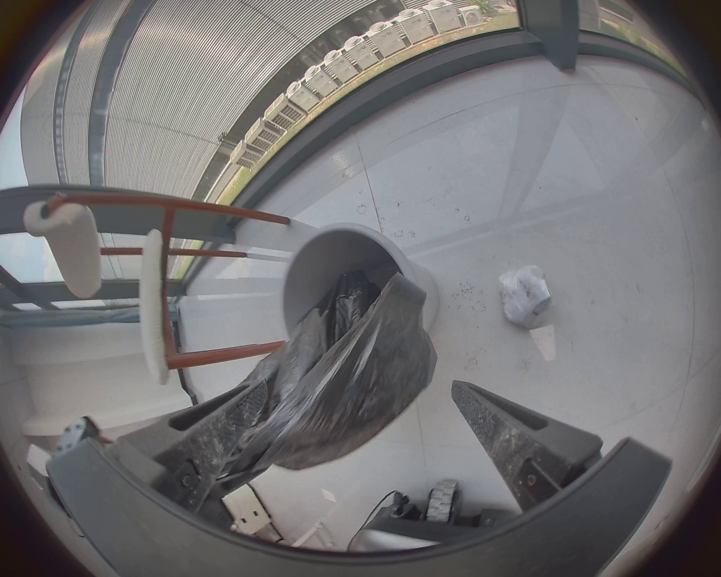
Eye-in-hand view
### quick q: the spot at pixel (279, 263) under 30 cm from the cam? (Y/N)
N

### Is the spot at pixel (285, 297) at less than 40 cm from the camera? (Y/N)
Y

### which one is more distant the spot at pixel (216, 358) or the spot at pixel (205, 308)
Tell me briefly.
The spot at pixel (205, 308) is the more distant one.

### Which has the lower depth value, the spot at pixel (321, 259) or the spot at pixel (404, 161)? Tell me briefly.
Should be the spot at pixel (321, 259).

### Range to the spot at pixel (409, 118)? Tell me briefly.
Approximately 40.8 cm.

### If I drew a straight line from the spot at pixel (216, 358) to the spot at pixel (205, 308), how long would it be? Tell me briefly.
About 119.1 cm, straight-line.

